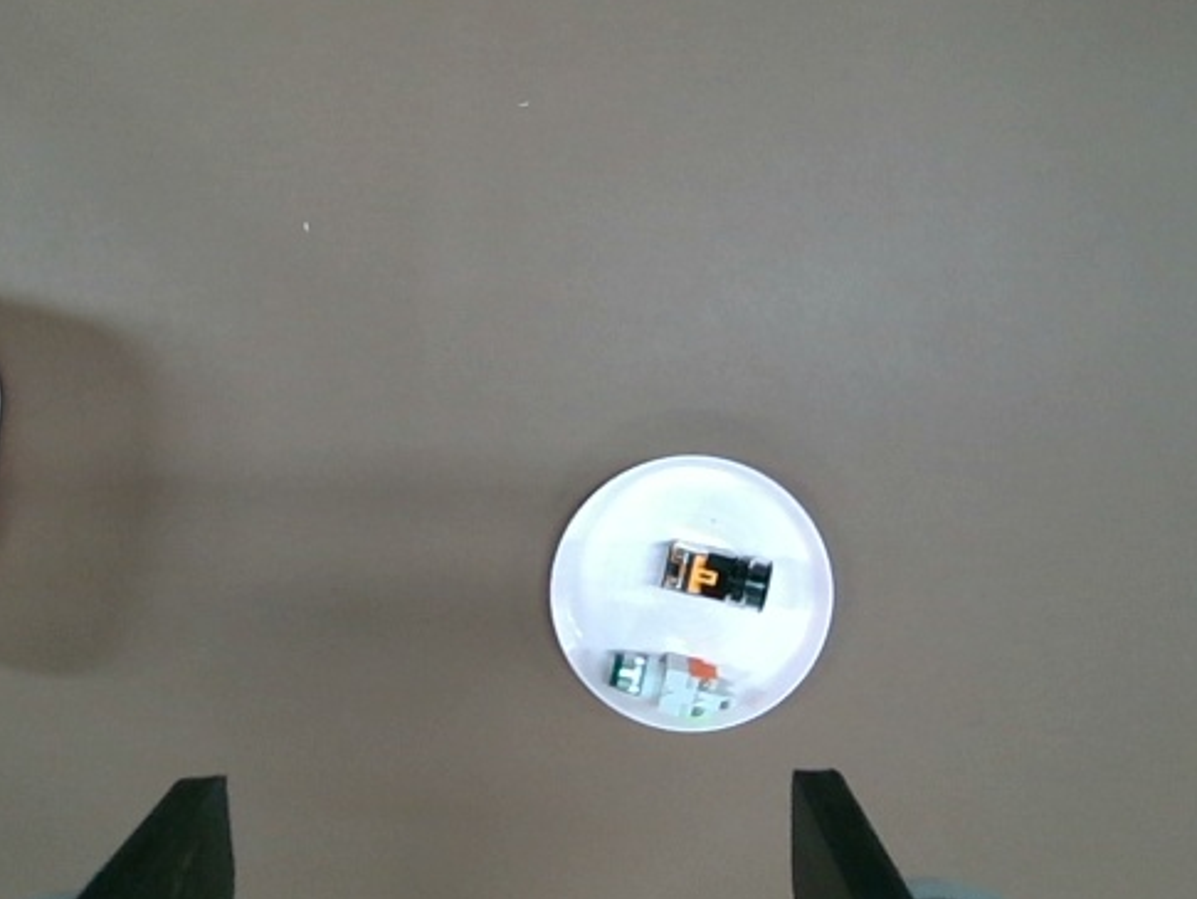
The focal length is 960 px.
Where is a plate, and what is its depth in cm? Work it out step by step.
Location: (712, 502)
Opposite edges: (551, 592), (832, 592)
Size in pixels = 832 − 551 = 281 px
Real size ≈ 18.6 cm
Depth = focal length × real size / size in pixels = 960 × 18.6 / 281 = 63.5 cm
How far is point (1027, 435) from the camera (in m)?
0.623
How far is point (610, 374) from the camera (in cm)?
64.0
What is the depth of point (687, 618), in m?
0.646
